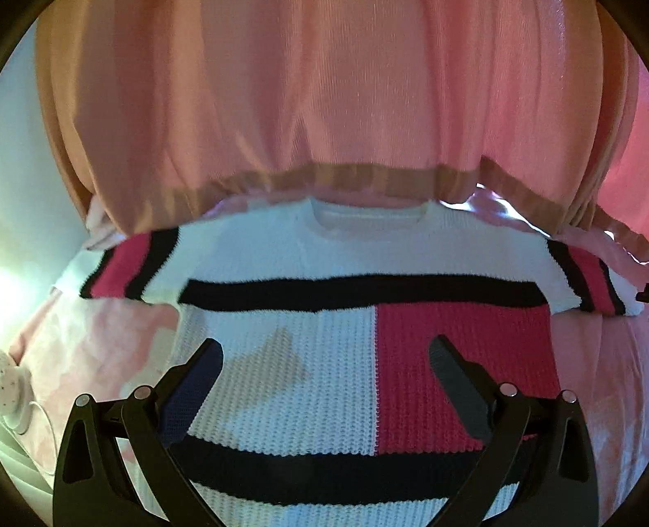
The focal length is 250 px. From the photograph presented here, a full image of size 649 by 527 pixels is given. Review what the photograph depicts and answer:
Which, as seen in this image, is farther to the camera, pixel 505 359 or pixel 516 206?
pixel 516 206

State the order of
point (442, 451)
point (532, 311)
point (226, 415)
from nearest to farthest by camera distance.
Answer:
point (442, 451) → point (226, 415) → point (532, 311)

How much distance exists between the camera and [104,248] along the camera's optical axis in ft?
1.174

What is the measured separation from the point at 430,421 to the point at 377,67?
0.397m

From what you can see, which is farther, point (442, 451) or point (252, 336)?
point (252, 336)

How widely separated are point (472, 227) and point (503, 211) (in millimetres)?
125

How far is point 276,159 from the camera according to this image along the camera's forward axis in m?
0.360

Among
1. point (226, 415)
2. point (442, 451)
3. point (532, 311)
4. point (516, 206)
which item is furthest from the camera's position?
point (516, 206)

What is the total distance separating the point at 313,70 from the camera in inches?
10.16

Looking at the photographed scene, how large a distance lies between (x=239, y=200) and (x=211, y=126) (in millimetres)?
147

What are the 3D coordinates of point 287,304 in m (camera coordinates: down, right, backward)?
(0.044, -0.040, -0.267)

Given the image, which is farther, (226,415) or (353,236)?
(353,236)

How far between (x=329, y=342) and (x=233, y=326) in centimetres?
10.2

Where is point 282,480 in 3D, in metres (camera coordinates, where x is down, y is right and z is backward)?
(0.166, -0.031, -0.136)

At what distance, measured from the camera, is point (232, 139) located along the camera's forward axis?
0.316m

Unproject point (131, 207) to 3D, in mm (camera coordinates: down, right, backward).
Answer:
(-99, -334, -336)

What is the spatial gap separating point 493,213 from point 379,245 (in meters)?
0.255

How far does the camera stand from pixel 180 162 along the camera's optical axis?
12.84 inches

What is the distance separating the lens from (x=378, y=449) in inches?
6.09

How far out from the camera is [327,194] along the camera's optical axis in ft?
1.348

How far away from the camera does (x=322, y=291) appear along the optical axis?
27.8cm

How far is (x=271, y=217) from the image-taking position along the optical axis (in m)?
0.382
